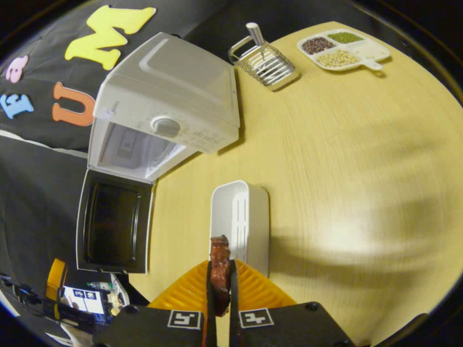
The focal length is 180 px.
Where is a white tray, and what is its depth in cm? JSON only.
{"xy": [241, 220], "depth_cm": 24.4}
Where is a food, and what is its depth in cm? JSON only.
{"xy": [220, 265], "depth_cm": 11.6}
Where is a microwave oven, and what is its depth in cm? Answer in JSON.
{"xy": [165, 114], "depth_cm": 22.7}
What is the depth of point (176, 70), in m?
0.218
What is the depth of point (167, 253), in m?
0.421
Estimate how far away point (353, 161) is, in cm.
15.4
